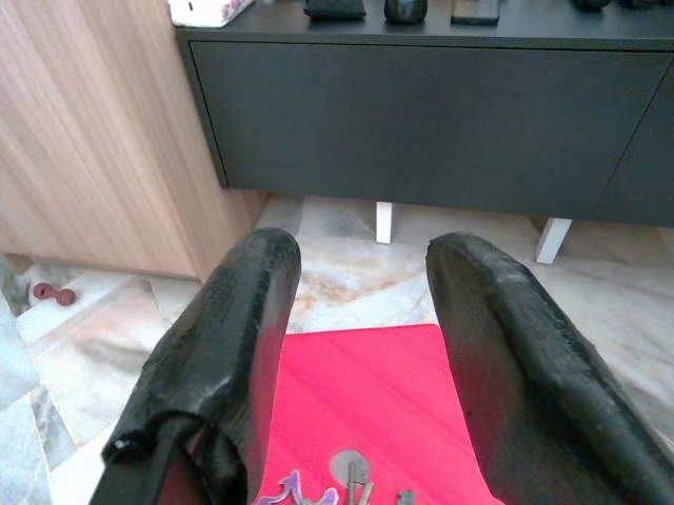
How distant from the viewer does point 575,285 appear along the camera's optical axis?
951 millimetres

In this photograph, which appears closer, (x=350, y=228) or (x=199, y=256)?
(x=199, y=256)

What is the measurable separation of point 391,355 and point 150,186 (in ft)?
1.860

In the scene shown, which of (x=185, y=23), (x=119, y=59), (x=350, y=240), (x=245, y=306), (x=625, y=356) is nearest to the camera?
(x=245, y=306)

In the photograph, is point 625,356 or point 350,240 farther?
point 350,240

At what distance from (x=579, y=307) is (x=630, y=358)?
0.130 m

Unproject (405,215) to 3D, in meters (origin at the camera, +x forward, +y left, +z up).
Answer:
(1.154, -0.189, 0.087)

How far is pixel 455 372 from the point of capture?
0.287 ft

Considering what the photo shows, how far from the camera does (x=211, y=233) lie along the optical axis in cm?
92.5

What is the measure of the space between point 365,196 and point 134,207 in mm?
451

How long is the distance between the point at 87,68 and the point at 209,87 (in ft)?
0.693

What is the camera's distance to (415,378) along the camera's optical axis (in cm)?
37.9

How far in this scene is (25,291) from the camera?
41.40 inches

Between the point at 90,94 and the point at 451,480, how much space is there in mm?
693

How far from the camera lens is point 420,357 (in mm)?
393

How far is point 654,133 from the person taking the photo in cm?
67.4

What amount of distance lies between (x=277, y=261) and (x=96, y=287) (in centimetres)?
112.5

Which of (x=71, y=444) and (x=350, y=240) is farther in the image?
(x=350, y=240)

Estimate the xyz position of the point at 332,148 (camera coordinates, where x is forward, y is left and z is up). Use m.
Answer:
(0.823, 0.007, 0.189)

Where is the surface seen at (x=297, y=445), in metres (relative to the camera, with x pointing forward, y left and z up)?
(0.342, 0.030, -0.159)

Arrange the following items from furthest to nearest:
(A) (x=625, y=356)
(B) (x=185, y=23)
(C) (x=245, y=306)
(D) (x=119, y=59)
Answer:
1. (A) (x=625, y=356)
2. (B) (x=185, y=23)
3. (D) (x=119, y=59)
4. (C) (x=245, y=306)

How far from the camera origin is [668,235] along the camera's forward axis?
1.033m

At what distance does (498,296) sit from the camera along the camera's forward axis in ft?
0.222
